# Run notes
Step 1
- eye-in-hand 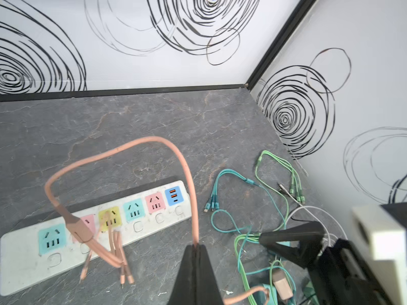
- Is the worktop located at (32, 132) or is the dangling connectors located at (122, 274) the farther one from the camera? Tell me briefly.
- I'd go with the worktop.
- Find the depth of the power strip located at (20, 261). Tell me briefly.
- 233 mm from the camera.
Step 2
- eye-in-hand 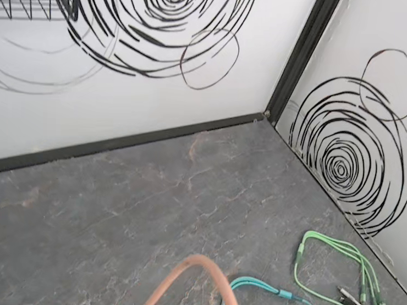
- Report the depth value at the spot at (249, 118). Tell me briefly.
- Looks like 852 mm.
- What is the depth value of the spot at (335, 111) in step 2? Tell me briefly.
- 757 mm or so.
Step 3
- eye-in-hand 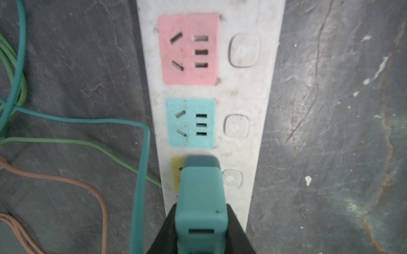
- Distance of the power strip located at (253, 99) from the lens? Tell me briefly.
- Roughly 88 mm.
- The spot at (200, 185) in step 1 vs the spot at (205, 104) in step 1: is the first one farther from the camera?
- no
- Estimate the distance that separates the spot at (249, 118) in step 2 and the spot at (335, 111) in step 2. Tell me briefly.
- About 193 mm, straight-line.
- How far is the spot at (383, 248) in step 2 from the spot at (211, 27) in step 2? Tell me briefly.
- Around 518 mm, point to point.
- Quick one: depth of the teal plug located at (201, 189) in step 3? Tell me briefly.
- Approximately 78 mm.
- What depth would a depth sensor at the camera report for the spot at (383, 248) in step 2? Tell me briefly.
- Looks like 700 mm.
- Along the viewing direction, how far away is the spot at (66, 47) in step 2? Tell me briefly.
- 560 mm from the camera.
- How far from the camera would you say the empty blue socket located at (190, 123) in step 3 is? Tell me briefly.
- It's 98 mm away.
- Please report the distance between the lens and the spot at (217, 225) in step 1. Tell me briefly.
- It's 400 mm away.
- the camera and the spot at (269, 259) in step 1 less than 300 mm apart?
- no
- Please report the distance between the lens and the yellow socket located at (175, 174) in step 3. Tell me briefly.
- It's roughly 116 mm from the lens.
